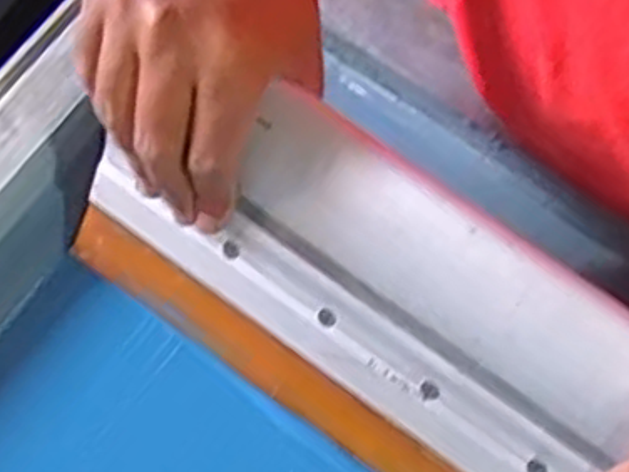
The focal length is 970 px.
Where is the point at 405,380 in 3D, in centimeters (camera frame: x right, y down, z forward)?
(3.6, 5.8, 38.4)

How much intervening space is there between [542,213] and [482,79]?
6.8cm

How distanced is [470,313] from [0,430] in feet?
0.712

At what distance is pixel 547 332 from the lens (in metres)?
0.342

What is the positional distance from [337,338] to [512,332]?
0.259ft

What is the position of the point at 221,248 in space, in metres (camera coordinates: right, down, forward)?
(-0.038, 0.005, 0.403)

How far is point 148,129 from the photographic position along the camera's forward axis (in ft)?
1.192

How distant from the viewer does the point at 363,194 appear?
0.359 m

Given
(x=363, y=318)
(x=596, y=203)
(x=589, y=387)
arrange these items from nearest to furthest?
1. (x=589, y=387)
2. (x=363, y=318)
3. (x=596, y=203)

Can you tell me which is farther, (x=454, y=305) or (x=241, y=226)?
(x=241, y=226)

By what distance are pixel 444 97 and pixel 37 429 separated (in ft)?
0.774

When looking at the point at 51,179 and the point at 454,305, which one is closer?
the point at 454,305

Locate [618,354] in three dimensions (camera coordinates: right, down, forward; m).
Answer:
(0.107, 0.041, 0.334)

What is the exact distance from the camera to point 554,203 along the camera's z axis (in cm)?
44.3

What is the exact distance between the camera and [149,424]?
1.405ft

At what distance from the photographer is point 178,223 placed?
1.327 ft

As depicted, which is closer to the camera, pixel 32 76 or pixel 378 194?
pixel 378 194

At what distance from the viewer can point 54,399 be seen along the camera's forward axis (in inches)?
17.07

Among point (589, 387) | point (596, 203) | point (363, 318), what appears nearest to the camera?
point (589, 387)

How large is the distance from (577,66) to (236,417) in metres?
0.206

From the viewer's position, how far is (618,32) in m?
0.338

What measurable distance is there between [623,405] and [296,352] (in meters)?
0.137

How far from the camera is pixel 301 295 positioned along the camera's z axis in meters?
0.394
